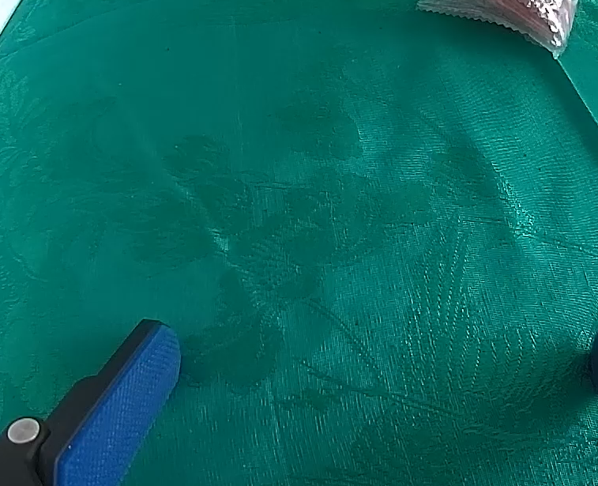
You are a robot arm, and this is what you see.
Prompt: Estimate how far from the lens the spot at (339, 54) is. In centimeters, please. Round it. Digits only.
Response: 17

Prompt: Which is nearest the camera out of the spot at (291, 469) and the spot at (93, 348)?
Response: spot at (291, 469)

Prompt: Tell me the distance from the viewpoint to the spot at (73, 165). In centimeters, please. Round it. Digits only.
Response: 16

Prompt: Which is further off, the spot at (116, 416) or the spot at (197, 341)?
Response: spot at (197, 341)

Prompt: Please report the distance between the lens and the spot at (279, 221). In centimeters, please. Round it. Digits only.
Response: 13

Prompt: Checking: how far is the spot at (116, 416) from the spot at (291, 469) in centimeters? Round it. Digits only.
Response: 4

